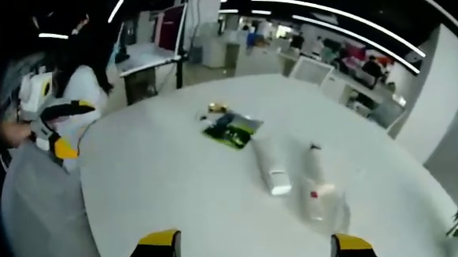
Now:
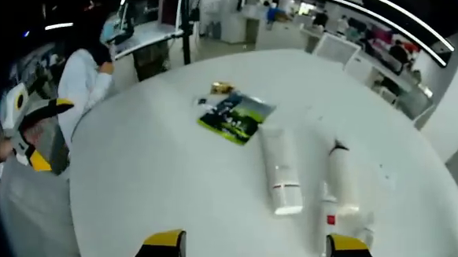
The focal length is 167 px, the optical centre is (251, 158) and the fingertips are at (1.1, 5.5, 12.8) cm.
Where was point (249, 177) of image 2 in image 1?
[248, 172]
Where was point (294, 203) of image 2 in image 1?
[284, 184]
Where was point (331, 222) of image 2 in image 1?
[314, 196]
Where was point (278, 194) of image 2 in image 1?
[271, 179]
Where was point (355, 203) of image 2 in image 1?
[331, 184]
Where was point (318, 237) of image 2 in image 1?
[305, 209]
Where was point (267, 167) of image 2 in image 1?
[261, 166]
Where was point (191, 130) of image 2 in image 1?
[195, 139]
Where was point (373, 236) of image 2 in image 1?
[350, 210]
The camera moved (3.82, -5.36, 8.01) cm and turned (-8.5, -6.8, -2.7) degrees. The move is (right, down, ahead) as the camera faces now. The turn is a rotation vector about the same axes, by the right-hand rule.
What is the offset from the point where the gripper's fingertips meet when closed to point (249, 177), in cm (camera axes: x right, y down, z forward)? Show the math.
Same point in image 1: (248, 172)
Lens distortion: small
With the camera's turn undone = (248, 172) rotated by (8.5, 6.8, 2.7) degrees = (268, 147)
Shift in y = 147 − 177 = -30 px
Pixels from centre = 147 − 158 = -11 px
Depth = (focal length × move down − pixels from centre × move ahead) ÷ shift = (167 × (-5.36) − (-11) × 8.01) ÷ (-30) = (-895.12 − (-88.11)) ÷ (-30) = -807.01 ÷ (-30) = 26.9 cm
Right of the camera = (x − centre x) × depth ÷ focal length = (249 − 251) × 26.9 ÷ 167 = -0.3 cm
Down from the camera = (y − centre y) × depth ÷ focal length = (177 − 158) × 26.9 ÷ 167 = 3.1 cm
Offset = (right, down, depth) − fingertips = (-0.3, 3.1, 26.9) − (1.1, 5.5, 12.8) = (-1.4, -2.4, 14.1) cm
Between the fingers? no
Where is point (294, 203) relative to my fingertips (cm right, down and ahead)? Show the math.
Same point in image 1: (284, 184)
Lens distortion: small
With the camera's turn undone = (284, 184) rotated by (8.5, 6.8, 2.7) degrees = (304, 161)
Shift in y = 161 − 203 = -42 px
Pixels from centre = 161 − 158 = 3 px
Depth = (focal length × move down − pixels from centre × move ahead) ÷ shift = (167 × (-5.36) − 3 × 8.01) ÷ (-42) = (-895.12 − 24.03) ÷ (-42) = -919.15 ÷ (-42) = 21.9 cm
Right of the camera ≈ 6.0 cm
Down from the camera ≈ 6.1 cm
Offset = (right, down, depth) − fingertips = (6.0, 6.1, 21.9) − (1.1, 5.5, 12.8) = (4.9, 0.6, 9.1) cm
Between the fingers? no
